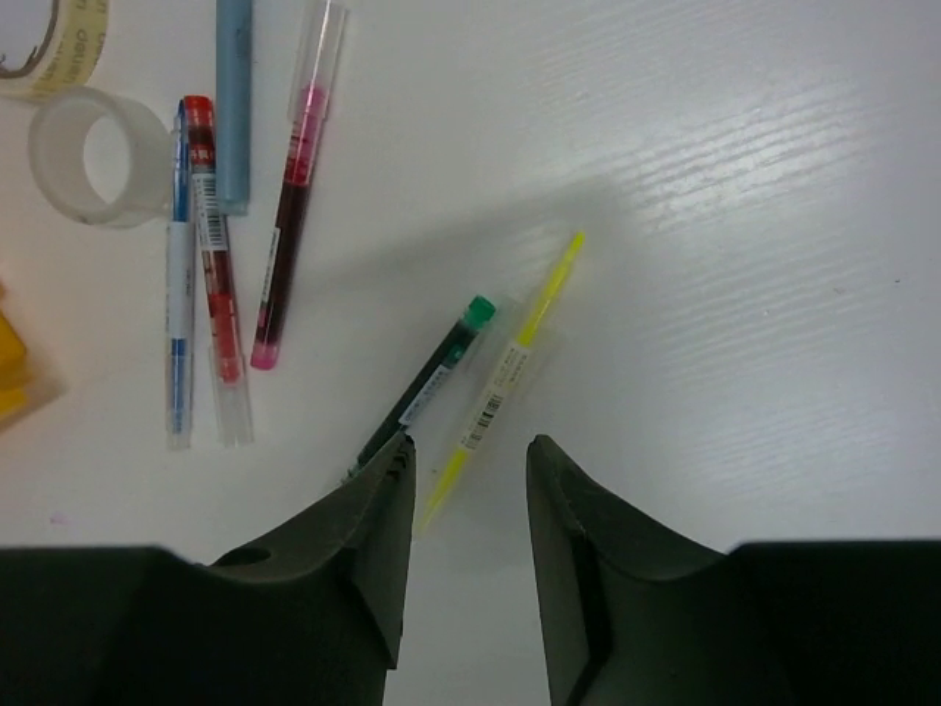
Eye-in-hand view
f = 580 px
Does the extended centerline of the gripper come within 2 cm of the green-capped pen at (427, 386)?
1: Yes 2: No
2
In this wrist-cam shot, is the yellow pen at (507, 375) right of the fingers?
1: No 2: Yes
2
What distance is the pale blue stick at (233, 103) from the robot's fingertips?
1: 9.3 cm 2: 15.9 cm 3: 3.2 cm 4: 5.4 cm
2
how far forward must the claw go to be level with the green-capped pen at (427, 386)
1: 5.8 cm 2: 3.0 cm 3: 1.5 cm 4: 11.2 cm
1
How far in front of the end effector tip, along its axis, is the yellow pen at (507, 375)?
1: 5.9 cm 2: 3.5 cm 3: 9.8 cm
1
